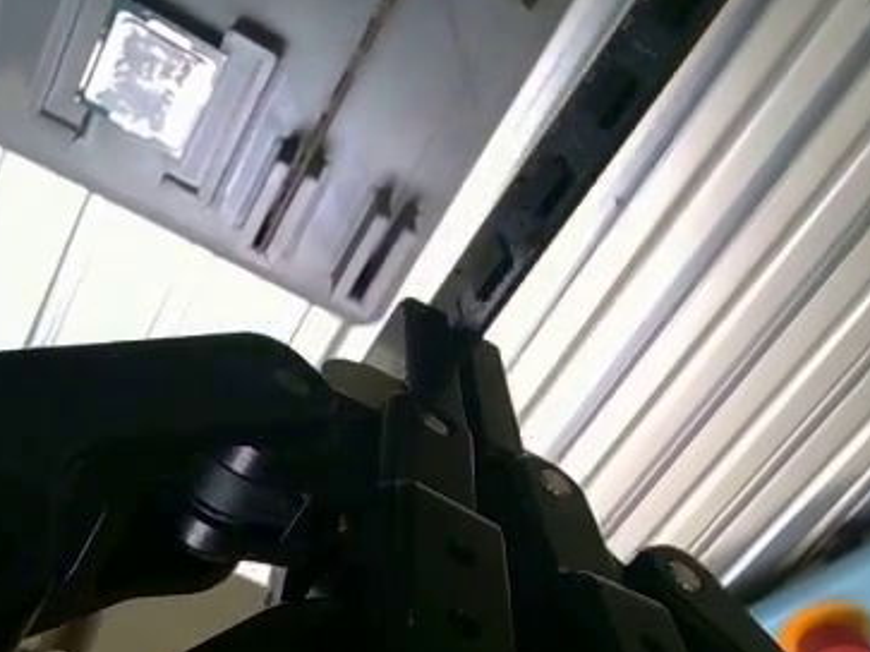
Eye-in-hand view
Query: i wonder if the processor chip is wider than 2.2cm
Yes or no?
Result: yes
